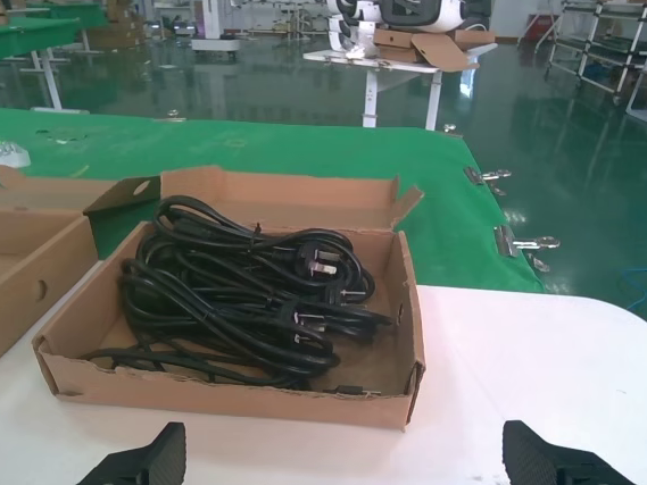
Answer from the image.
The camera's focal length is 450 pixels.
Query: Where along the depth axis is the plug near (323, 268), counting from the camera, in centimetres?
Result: 37.6 cm.
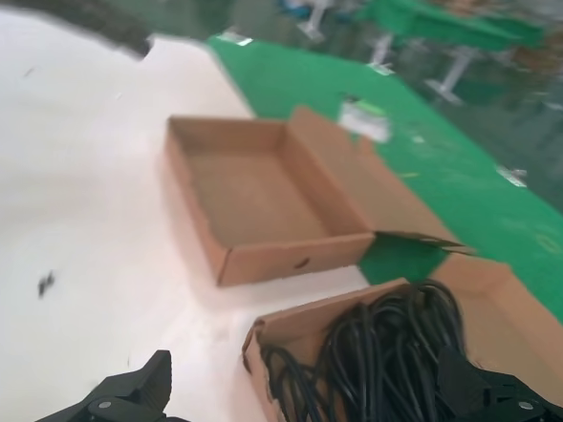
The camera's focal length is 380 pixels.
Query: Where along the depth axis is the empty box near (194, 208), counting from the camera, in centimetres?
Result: 39.6 cm.
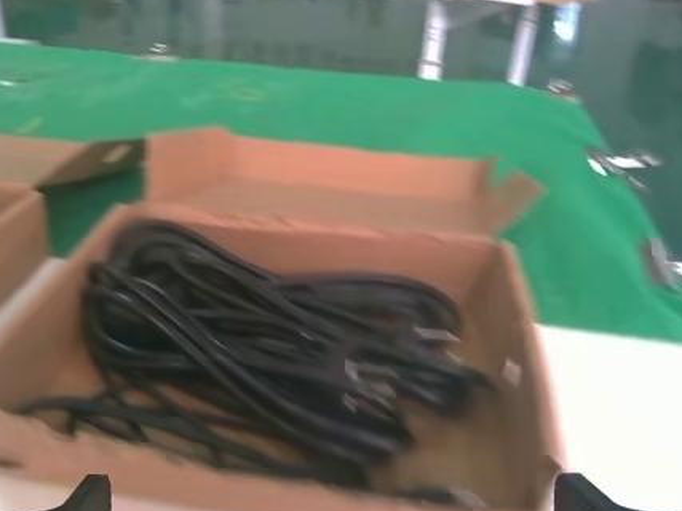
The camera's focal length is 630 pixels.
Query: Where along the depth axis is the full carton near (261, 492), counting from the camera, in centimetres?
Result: 24.6 cm.
